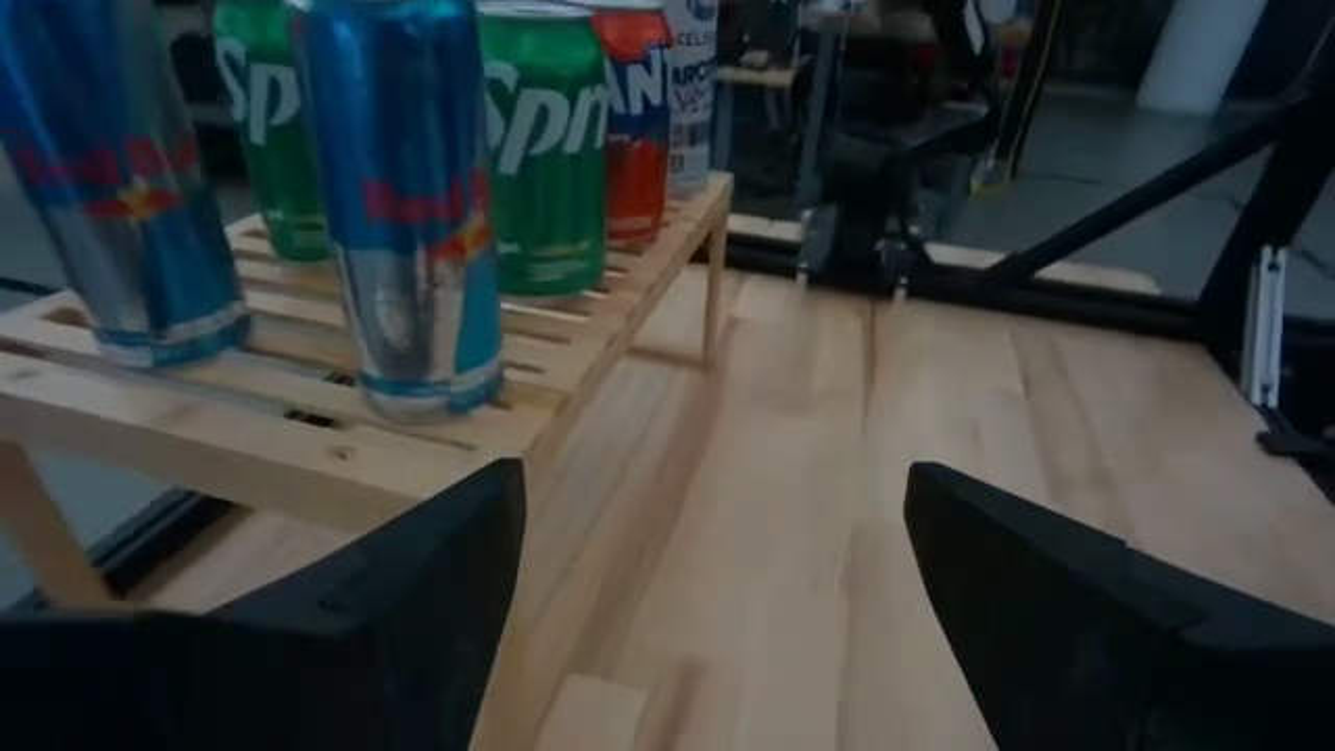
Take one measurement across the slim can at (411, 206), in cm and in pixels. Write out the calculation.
Physical span: about 4.7 cm
Endpoints: (327, 215), (487, 198)
Span in pixels = sqrt((487 - 327)^2 + (215 - 198)^2) = 161 px
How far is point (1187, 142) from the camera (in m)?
4.849
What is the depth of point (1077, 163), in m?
4.605
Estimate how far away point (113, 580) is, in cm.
36.5
